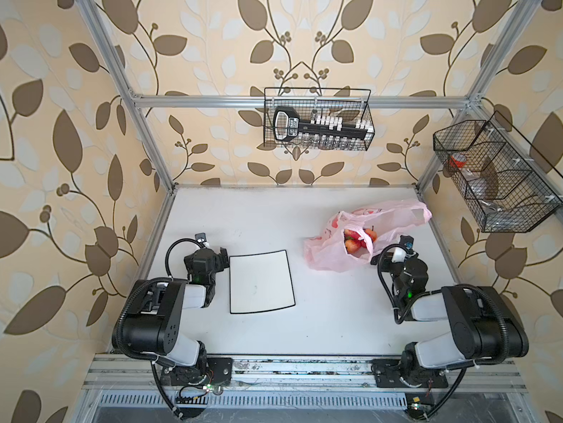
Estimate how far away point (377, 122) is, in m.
1.007
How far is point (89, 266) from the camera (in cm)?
75.3
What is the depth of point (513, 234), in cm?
77.4
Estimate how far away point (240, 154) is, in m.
1.137
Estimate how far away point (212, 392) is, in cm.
71.8
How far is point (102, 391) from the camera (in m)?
0.728
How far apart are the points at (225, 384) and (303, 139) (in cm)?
77.8
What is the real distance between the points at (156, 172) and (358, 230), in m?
0.942
